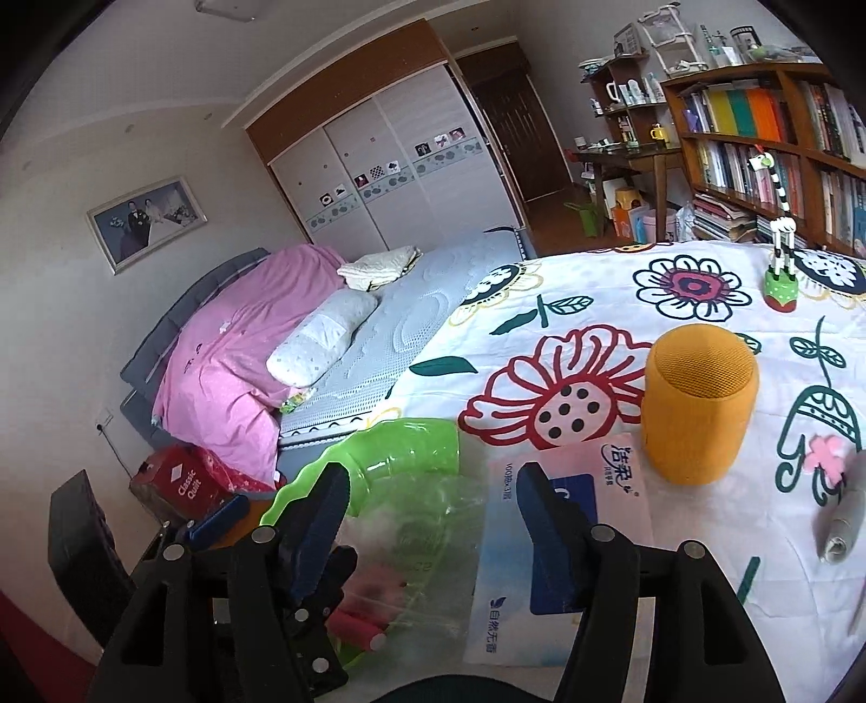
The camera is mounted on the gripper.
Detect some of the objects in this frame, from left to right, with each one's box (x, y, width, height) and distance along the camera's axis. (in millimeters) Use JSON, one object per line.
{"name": "bed", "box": [120, 228, 414, 245], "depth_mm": 1551}
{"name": "red cardboard box", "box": [130, 445, 102, 79], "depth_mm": 1219}
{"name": "pink blanket", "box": [154, 244, 191, 242], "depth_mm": 1133}
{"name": "green plastic basket", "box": [260, 419, 199, 107], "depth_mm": 269}
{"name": "white pillow", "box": [266, 289, 112, 99], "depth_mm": 1431}
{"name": "clear plastic bag", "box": [329, 473, 157, 179], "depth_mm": 185}
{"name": "pink flower", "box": [458, 324, 193, 125], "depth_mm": 270}
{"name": "orange cylindrical speaker", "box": [641, 324, 118, 161], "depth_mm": 125}
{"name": "clear plastic bag", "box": [675, 201, 22, 41], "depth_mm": 1152}

